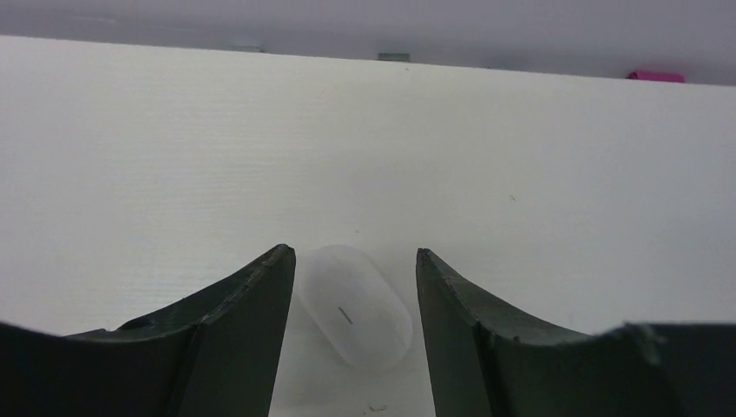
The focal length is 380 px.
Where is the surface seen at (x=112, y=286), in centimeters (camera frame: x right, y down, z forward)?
(-12.6, 3.6, 18.4)

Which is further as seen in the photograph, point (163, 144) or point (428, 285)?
point (163, 144)

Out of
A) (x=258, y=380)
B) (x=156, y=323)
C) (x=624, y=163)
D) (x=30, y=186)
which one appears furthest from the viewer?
(x=624, y=163)

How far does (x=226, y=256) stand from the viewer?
19.5 cm

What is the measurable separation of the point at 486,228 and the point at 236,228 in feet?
0.462

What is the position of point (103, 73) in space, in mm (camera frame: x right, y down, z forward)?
(-149, -79, 210)

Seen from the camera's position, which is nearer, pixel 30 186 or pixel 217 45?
pixel 30 186

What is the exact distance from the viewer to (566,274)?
0.219 m

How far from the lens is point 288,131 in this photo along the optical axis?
0.217m

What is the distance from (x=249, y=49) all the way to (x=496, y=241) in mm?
193

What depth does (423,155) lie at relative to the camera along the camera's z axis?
0.225 m

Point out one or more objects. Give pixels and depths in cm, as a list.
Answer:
- worktop (174, 156): 20.4 cm
- white rounded pebble (352, 304): 18.0 cm

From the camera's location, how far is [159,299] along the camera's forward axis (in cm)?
18.6

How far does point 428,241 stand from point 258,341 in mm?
128

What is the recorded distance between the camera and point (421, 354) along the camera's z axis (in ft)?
0.645

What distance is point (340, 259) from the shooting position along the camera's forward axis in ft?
0.614

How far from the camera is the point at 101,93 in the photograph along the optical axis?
0.207m

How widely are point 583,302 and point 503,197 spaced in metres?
0.076
